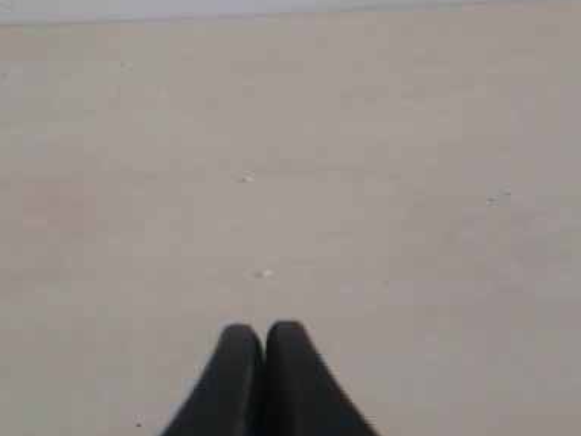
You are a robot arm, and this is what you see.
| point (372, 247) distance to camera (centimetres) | 41.5 |
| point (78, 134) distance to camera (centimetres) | 50.7 |
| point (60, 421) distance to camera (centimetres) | 32.8 |
